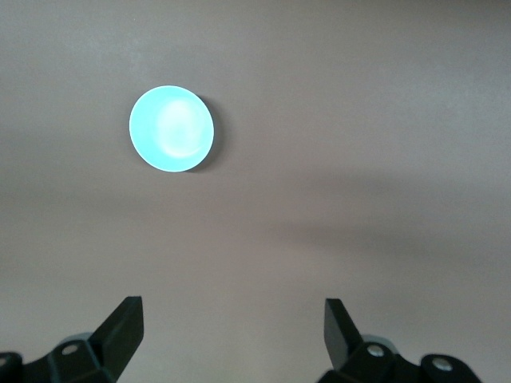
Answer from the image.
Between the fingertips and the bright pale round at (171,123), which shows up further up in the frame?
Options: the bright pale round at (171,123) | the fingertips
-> the bright pale round at (171,123)
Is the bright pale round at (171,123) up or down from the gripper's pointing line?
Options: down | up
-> up
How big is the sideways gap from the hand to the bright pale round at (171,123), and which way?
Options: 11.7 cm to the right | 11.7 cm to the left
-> 11.7 cm to the left
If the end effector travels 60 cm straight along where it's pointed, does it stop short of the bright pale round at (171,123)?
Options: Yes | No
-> No
